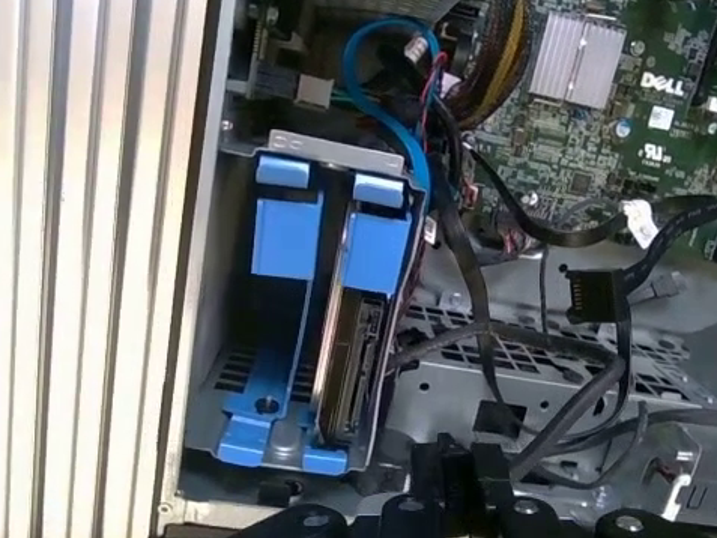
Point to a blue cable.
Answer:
(350,68)

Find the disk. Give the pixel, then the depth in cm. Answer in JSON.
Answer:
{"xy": [355, 364], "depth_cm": 21.9}

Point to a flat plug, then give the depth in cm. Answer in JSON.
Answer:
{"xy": [594, 289], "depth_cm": 15.2}

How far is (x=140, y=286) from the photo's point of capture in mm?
370

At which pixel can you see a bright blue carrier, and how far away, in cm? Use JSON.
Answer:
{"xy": [286, 236], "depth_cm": 20.1}

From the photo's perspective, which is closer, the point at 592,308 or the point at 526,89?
the point at 592,308

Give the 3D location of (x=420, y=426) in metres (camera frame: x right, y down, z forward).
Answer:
(0.030, 0.076, 0.285)

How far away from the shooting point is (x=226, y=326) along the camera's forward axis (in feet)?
0.955

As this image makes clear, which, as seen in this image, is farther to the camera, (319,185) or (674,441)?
(674,441)

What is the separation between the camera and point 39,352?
379 millimetres

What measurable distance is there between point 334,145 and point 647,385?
216 millimetres

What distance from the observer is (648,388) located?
0.968 ft

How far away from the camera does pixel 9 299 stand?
36.9cm

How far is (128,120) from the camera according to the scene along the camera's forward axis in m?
0.343

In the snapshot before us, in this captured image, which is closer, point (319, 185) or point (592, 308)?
point (592, 308)

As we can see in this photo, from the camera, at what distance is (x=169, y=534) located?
0.216m

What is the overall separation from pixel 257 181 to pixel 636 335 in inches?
11.14

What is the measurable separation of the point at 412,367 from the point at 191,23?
0.721ft

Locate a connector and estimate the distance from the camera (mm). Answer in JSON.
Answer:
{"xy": [489, 418], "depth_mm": 285}

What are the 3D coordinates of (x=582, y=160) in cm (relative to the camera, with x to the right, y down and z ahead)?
(12.7, -6.2, 32.8)

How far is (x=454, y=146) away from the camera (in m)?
0.251

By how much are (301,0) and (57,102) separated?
19.1 centimetres
